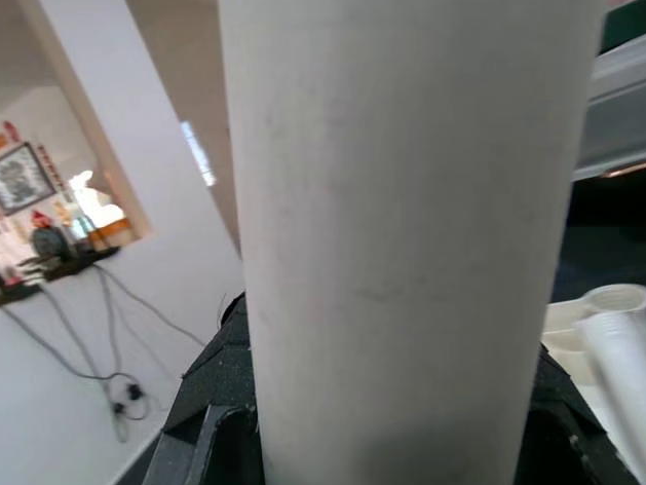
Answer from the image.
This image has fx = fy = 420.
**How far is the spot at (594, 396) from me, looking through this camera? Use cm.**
About 31.8 cm.

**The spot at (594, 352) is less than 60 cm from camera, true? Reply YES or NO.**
YES

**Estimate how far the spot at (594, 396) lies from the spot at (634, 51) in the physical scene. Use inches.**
~20.4 in

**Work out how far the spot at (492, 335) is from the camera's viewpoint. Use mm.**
It's 52 mm away.

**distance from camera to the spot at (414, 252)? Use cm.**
It's about 4.7 cm away.

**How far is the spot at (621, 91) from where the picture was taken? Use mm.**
Estimated at 582 mm.

